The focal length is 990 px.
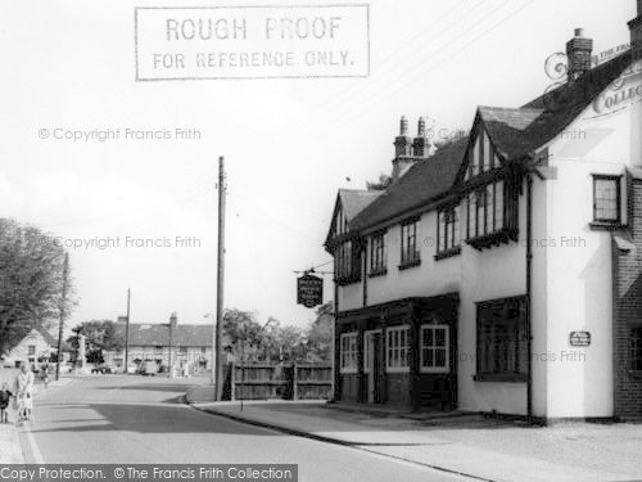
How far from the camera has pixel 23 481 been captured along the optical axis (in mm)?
13224

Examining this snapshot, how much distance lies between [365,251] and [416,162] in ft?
16.0

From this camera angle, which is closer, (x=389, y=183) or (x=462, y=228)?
(x=462, y=228)

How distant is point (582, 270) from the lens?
921 inches

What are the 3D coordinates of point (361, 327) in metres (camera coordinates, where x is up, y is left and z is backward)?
(-2.99, -1.41, -34.45)

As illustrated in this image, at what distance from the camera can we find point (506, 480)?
1392cm

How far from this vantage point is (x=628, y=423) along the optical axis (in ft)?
75.1

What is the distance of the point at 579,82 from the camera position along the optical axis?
26.4m

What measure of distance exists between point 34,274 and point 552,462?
59216 mm

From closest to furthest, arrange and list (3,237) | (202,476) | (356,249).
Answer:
(202,476) → (356,249) → (3,237)

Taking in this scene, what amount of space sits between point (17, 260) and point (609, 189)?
174ft

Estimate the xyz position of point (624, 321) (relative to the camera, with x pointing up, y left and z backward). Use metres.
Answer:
(-1.90, -7.12, -23.14)

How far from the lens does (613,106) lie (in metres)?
23.7

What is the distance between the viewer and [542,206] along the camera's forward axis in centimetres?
2343

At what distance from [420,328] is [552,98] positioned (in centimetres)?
747

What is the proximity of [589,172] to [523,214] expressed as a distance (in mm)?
1876

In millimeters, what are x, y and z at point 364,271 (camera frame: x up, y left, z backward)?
(-1130, -1579, -36295)

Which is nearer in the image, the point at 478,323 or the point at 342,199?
the point at 478,323

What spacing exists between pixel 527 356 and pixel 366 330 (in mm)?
10733

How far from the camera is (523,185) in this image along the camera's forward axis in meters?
24.3

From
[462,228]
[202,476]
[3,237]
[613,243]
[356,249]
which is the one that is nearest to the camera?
[202,476]

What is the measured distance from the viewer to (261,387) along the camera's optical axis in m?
41.9
